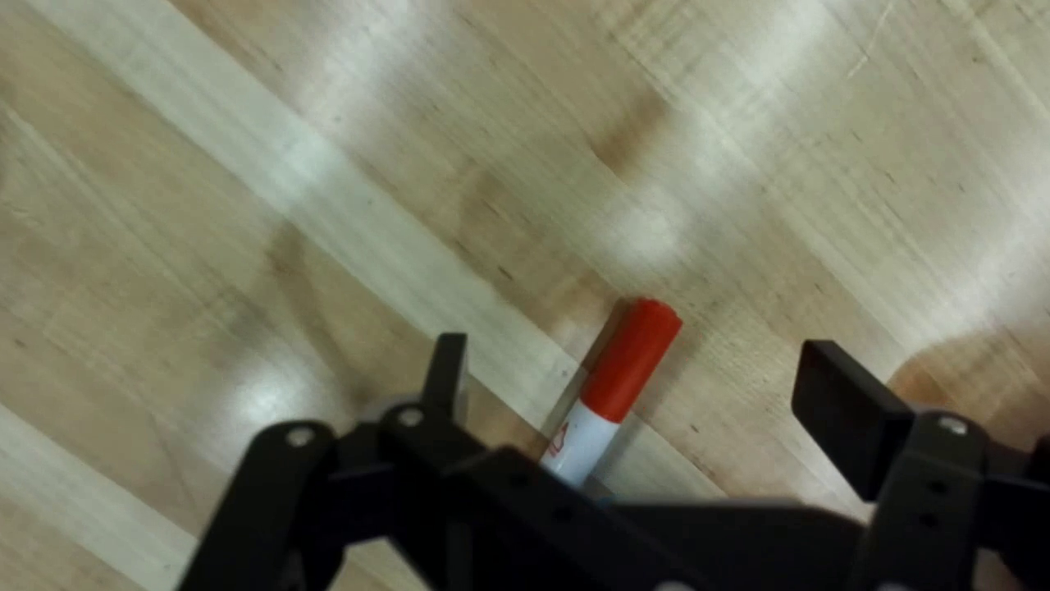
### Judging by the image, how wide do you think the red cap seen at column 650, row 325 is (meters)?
0.017 m

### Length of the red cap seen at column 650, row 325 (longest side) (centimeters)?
4.2 cm

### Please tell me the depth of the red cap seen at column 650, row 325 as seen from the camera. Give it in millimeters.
192 mm

